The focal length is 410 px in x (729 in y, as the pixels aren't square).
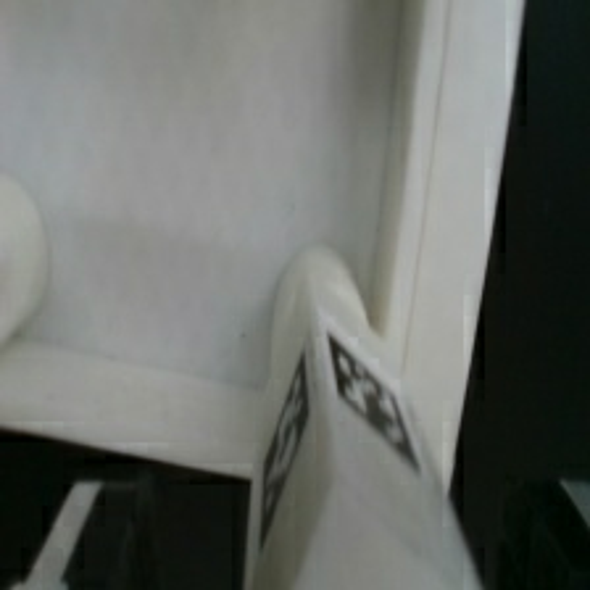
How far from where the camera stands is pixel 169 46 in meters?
0.136

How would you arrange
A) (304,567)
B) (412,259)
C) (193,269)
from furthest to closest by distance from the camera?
(193,269)
(412,259)
(304,567)

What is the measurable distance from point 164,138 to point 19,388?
6.6cm

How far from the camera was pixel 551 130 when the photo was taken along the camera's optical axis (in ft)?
0.481

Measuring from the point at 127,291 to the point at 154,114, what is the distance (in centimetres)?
3.7

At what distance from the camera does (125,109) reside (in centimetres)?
13.9

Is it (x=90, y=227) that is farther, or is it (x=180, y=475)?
(x=180, y=475)

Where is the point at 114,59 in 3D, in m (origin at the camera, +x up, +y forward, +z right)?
(0.042, 0.136, -0.060)

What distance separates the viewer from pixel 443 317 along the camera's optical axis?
12.9 cm

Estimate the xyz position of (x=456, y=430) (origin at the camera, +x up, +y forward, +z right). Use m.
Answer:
(-0.026, 0.137, 0.052)

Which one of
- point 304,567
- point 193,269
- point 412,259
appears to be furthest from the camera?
point 193,269

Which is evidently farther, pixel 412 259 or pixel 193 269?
pixel 193 269

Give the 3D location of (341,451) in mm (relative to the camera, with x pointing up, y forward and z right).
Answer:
(-15, 70, 7)

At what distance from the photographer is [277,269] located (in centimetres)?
15.1

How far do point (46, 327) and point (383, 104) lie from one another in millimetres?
128

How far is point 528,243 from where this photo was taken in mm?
154

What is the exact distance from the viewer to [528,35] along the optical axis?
0.140 metres

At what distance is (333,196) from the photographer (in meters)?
0.147

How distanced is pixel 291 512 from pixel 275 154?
0.271 feet

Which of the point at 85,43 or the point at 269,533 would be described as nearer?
the point at 269,533

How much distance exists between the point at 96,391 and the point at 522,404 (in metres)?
0.159

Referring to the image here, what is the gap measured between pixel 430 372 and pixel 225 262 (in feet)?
0.241

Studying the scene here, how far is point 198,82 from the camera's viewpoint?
0.139 metres
